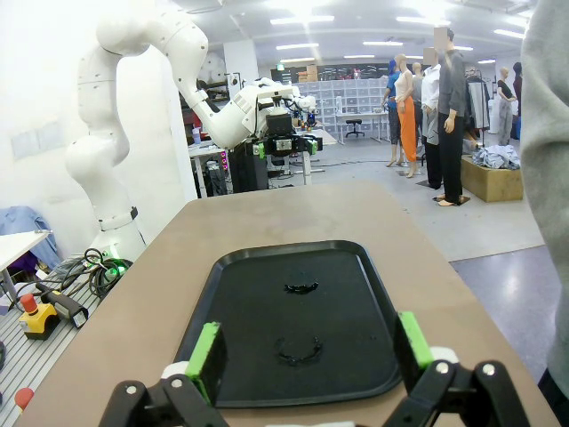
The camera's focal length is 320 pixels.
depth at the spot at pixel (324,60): 528 cm
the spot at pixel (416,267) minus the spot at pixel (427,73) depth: -278 cm
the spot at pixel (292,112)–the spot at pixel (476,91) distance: 431 cm
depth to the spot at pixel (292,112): 68 cm
